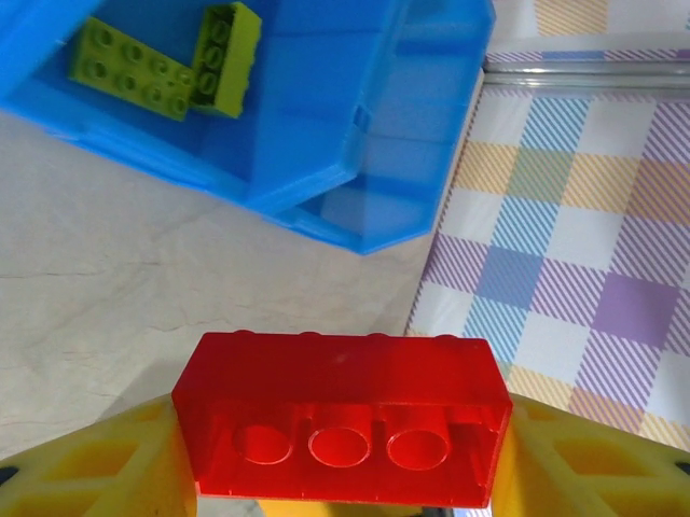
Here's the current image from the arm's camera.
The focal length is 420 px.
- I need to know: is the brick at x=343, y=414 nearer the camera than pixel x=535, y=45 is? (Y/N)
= Y.
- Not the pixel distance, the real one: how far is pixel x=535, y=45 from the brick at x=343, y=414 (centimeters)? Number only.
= 74.2
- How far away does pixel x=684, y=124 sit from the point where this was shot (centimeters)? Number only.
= 60.8
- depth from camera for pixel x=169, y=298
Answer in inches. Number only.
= 11.7
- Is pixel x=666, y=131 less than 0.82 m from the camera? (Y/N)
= Y.
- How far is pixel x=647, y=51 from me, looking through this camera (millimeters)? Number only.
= 600
